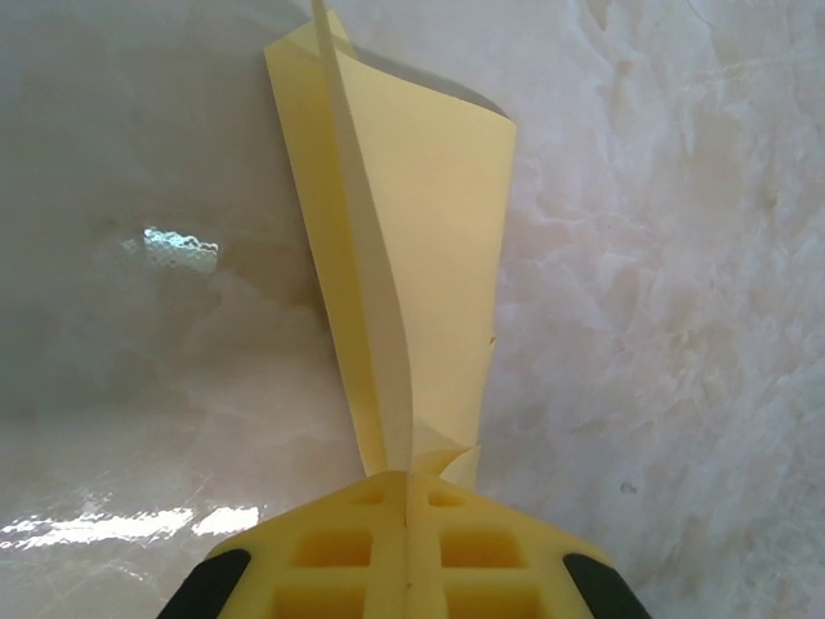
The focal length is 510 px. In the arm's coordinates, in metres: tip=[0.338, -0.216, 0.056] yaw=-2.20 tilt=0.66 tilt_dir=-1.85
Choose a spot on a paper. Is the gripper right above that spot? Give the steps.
Paper: pixel (402, 167)
Where the gripper would land: (304, 414)
Offset right in the image ≈ 0.027 m
Offset up in the image ≈ 0.062 m
Image right, in the arm's axes = (cos(yaw), sin(yaw)) = (cos(-2.20), sin(-2.20)) = (-0.589, -0.808)
Image up, in the arm's axes = (-sin(yaw), cos(yaw)) = (0.808, -0.589)
Move = offset right × image right + offset up × image up = 0.027 × (-0.589, -0.808) + 0.062 × (0.808, -0.589) = (0.034, -0.058) m
Goal = tip + move = (0.338, -0.216) + (0.034, -0.058) = (0.372, -0.274) m
Length of the move = √(0.034² + (-0.058)²) = 0.067 m
Lined up (within 0.02 m)? 0.067 ≥ 0.02, so no
